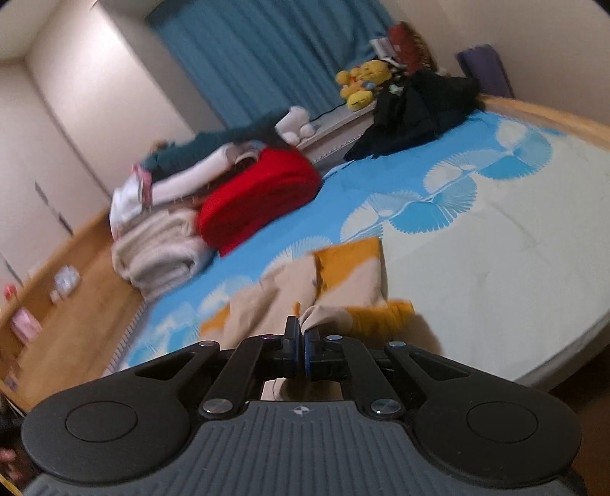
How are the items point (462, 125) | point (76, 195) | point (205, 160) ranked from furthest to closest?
point (76, 195) → point (205, 160) → point (462, 125)

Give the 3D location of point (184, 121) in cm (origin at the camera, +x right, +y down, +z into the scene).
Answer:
(-70.5, -81.0, 147.3)

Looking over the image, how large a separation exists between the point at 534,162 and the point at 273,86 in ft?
6.382

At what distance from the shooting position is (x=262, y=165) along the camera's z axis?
117.6 cm

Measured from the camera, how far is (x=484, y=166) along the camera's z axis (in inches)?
25.22

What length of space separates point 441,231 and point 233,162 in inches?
37.06

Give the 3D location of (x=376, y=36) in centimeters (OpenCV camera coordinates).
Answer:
(57.0, -167.4, 164.0)

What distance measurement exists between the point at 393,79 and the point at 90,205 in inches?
82.19

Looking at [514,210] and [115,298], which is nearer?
[514,210]

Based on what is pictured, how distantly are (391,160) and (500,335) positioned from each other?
2.769ft

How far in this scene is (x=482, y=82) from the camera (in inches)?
39.74

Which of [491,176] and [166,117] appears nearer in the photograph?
[491,176]

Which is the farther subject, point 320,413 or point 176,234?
point 176,234

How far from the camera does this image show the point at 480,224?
0.515 metres

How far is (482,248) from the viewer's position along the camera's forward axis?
0.470 metres

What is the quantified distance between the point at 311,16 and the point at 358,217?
1898 mm

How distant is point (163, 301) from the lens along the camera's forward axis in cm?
135.3

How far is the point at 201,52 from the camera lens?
174.4cm

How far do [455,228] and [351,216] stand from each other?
37.6 centimetres

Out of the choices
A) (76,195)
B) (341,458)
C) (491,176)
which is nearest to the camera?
(341,458)

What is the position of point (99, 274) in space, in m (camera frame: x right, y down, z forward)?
(-1.115, 0.098, 1.288)

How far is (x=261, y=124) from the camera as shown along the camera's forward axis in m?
1.180

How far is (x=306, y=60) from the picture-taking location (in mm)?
1816
